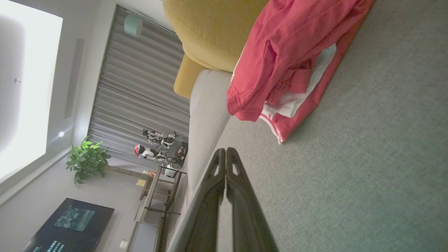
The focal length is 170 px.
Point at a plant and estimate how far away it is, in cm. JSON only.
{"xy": [88, 158], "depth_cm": 309.5}
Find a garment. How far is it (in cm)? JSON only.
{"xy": [299, 26], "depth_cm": 14.6}
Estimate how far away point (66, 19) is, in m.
2.364
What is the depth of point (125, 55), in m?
3.278
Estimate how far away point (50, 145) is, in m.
3.007
